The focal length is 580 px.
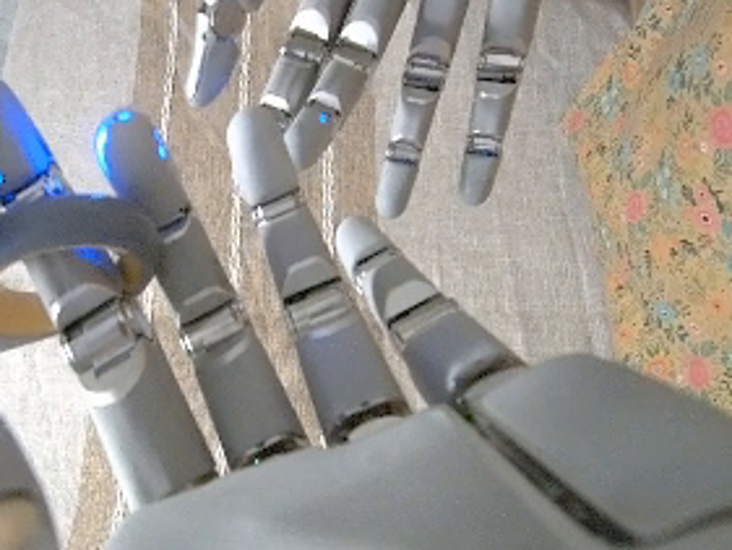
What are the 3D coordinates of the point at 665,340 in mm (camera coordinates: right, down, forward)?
(214, 47, 521)

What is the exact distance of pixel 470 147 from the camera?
0.919 feet

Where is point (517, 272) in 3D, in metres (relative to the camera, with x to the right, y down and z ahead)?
(0.138, -0.001, 0.639)

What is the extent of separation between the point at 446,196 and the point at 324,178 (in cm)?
13.3

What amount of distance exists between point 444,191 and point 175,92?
0.37m

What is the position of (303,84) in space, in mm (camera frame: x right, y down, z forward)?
(-28, -75, 255)

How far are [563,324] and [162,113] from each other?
0.52 meters

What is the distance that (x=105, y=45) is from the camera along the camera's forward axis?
31.52 inches

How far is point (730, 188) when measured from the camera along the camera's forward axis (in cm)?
42.0

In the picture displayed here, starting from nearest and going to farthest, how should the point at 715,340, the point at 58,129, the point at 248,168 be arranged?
the point at 248,168
the point at 715,340
the point at 58,129

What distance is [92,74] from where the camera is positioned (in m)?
0.78

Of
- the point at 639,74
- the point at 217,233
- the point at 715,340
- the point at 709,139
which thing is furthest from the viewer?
the point at 217,233

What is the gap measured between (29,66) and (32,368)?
17.93 inches

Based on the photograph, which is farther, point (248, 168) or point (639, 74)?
point (639, 74)

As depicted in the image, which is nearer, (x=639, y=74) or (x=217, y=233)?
(x=639, y=74)

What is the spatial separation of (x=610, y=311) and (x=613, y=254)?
0.05 meters

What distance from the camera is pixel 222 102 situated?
29.08 inches

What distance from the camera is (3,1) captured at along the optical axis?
3.647 ft

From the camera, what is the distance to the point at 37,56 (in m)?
0.80

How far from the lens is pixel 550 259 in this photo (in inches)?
25.34

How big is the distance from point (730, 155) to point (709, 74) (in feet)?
0.15

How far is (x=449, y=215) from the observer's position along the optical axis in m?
0.67

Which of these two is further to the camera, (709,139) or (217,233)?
(217,233)
